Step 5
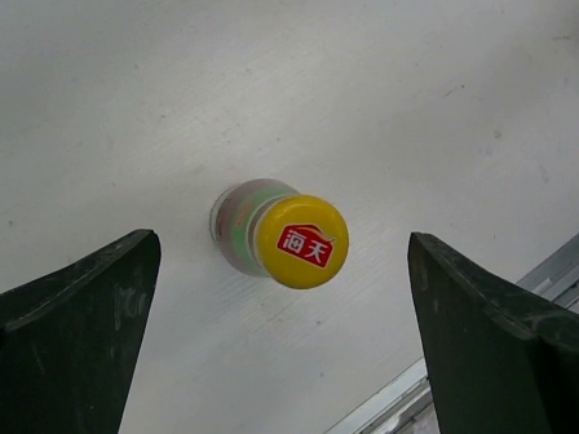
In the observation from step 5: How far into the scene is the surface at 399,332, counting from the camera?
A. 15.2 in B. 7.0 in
A

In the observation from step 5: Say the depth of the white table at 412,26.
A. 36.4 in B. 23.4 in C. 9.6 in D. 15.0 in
D

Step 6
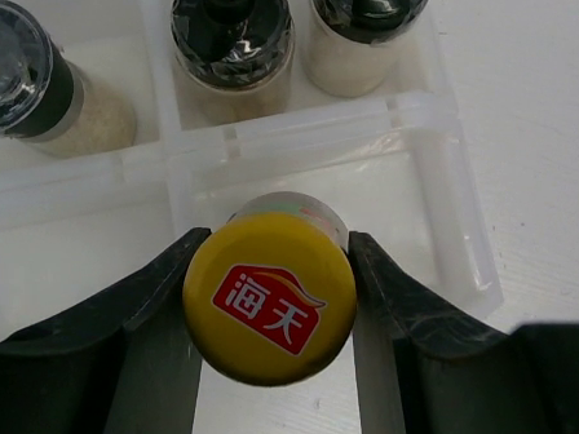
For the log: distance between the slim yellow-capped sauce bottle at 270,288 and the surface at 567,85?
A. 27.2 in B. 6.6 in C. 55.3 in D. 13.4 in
D

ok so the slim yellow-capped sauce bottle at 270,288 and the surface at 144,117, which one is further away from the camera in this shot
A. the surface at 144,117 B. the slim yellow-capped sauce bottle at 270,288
A

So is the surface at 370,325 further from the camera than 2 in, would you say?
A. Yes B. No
A

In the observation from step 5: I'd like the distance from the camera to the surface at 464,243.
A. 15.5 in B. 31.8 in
A

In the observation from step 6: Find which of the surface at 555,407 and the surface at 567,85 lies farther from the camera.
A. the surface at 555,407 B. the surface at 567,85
B

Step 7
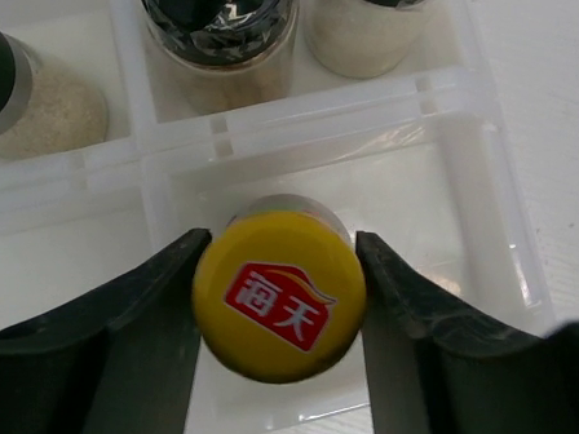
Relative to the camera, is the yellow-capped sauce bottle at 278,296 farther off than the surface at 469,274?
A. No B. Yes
A

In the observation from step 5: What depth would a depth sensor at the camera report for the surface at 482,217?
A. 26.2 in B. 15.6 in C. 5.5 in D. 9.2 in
B

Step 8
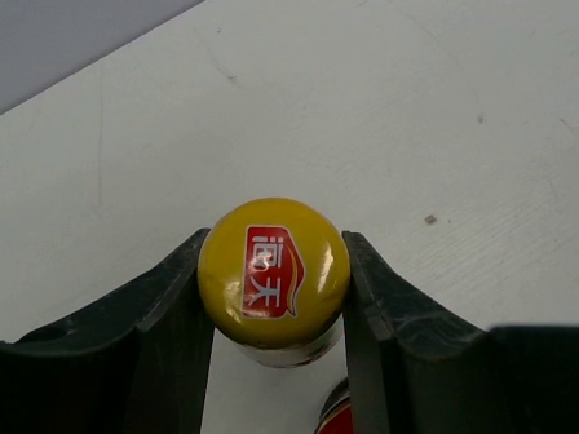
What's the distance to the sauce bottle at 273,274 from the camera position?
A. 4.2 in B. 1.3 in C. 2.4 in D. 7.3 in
A

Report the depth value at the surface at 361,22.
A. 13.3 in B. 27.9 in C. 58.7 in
A

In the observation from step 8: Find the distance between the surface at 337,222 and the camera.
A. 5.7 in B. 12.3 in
B

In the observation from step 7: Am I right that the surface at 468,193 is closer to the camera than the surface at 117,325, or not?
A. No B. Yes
A

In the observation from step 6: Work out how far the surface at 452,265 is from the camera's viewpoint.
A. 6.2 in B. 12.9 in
B

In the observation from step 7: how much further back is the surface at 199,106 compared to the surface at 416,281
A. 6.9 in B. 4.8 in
B

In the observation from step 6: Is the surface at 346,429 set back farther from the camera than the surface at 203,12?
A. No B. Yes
B

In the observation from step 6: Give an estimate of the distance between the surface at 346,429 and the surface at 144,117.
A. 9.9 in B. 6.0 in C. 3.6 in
A

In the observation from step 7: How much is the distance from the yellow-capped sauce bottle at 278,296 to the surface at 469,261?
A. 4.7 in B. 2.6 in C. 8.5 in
C

